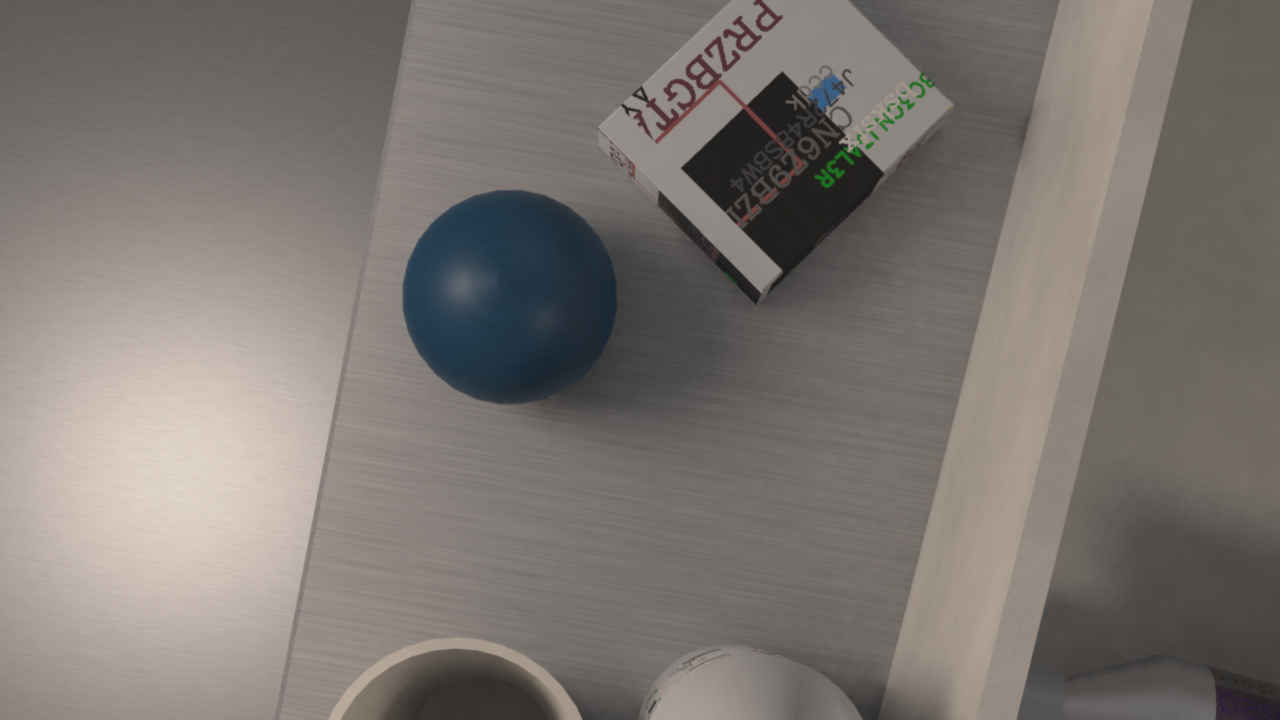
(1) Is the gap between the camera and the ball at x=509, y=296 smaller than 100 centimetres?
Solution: Yep
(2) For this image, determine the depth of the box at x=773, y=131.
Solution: 65.4 centimetres
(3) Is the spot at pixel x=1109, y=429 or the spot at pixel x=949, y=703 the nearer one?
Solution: The spot at pixel x=949, y=703
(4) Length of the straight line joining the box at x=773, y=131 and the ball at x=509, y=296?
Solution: 10.7 centimetres
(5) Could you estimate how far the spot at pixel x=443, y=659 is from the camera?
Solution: 58.3 centimetres
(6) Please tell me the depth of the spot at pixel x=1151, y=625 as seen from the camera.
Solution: 66.2 centimetres
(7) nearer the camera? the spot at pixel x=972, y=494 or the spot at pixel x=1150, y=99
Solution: The spot at pixel x=1150, y=99
